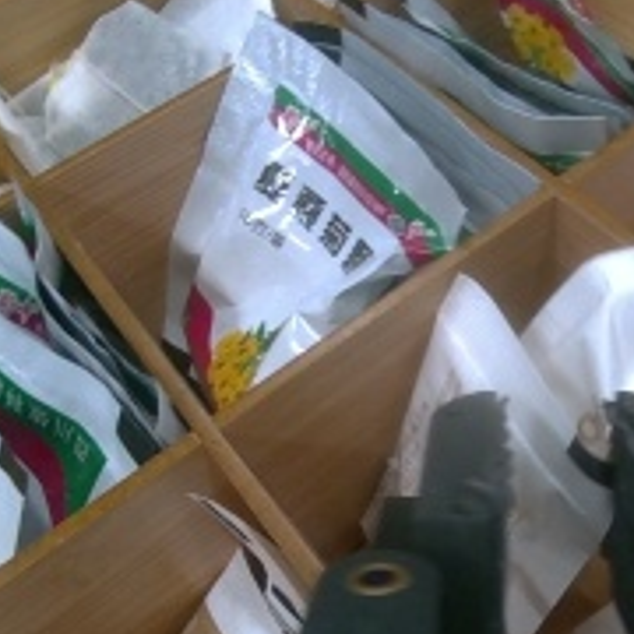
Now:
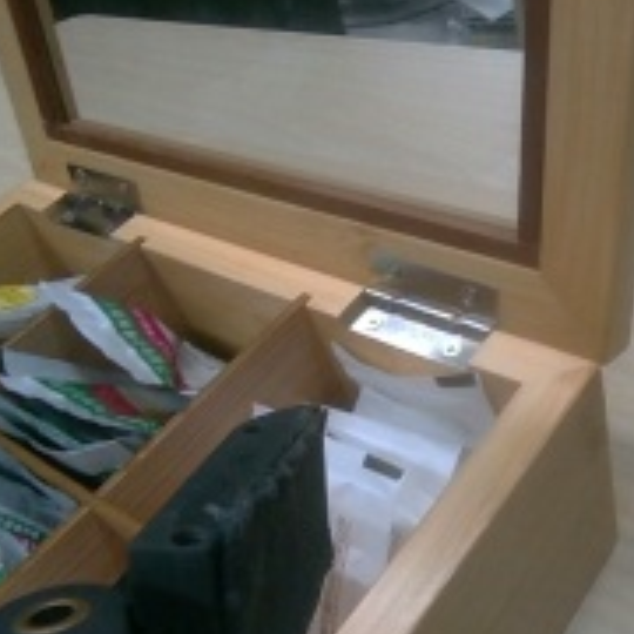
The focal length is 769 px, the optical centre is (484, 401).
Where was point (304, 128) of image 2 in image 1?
out of view
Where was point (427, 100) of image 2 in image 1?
out of view
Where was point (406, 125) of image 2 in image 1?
out of view
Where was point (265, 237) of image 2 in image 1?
out of view
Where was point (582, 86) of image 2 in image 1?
out of view
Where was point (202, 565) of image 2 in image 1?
on the gripper
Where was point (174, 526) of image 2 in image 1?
on the gripper
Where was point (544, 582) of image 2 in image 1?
out of view
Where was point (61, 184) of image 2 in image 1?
out of view
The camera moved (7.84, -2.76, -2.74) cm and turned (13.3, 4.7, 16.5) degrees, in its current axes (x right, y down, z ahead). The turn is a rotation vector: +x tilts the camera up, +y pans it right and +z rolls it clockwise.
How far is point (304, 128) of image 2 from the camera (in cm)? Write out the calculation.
Match in image 1: out of view, so can't triangulate
Depth by eye ≈ 20.3 cm
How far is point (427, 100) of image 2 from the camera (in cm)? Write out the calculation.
Match in image 1: out of view, so can't triangulate
Depth by eye ≈ 17.9 cm
